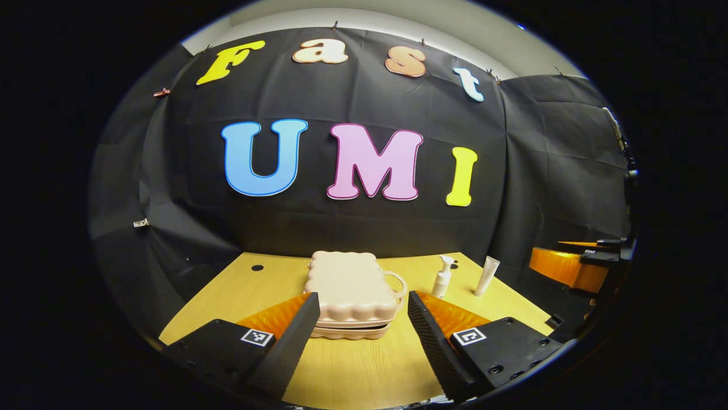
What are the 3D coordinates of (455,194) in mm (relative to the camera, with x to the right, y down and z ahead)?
(423, -57, 785)

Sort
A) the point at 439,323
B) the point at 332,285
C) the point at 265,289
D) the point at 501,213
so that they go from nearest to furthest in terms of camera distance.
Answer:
the point at 439,323
the point at 332,285
the point at 265,289
the point at 501,213

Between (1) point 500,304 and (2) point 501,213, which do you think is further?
(2) point 501,213

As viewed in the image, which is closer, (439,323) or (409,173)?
(439,323)

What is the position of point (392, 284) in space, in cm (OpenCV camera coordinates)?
(10.8, 33.4, 62.6)

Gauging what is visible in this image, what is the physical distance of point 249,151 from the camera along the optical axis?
22.37 inches

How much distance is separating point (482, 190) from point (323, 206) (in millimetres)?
777

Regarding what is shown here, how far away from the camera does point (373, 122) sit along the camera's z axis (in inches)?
25.47

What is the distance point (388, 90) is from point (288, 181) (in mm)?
574

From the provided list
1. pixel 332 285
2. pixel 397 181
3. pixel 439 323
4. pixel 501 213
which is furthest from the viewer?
pixel 501 213

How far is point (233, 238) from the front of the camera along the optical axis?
673mm

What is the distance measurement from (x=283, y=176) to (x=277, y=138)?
0.16 metres

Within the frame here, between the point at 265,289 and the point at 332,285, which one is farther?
the point at 265,289

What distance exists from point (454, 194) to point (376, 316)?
0.68m

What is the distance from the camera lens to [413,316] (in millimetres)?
115

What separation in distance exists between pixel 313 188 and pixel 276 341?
0.64 metres

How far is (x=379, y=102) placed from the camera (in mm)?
633

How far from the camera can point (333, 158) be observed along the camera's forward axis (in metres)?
0.65

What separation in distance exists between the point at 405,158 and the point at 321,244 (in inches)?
20.73

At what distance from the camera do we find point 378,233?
774 mm

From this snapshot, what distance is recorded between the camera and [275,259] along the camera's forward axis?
742 millimetres

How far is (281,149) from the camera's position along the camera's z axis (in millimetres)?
596

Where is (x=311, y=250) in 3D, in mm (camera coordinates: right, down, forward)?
(-227, 222, 763)
